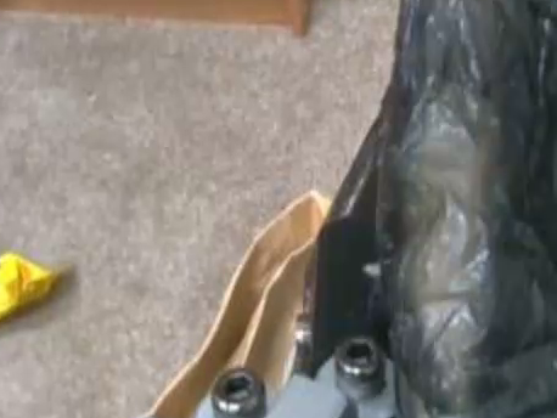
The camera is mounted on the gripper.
please estimate depth for point 326,131
[centimetres] No need to be exact.
Answer: 57
Which is farther from the spot the photo was taken from, point 26,34 or point 302,180?
Answer: point 26,34
Checking: how far is point 310,133 from my camera right now? [centimetres] No need to be exact.
Answer: 57
What's the z-distance of point 173,49 from the camera? [centimetres] No need to be exact.
Answer: 66
Range to point 57,191? [centimetres] No need to be exact.
Answer: 56
Work out how far point 202,338 is from the camera's viewpoint. [centimetres] No need to be exact.
Answer: 46
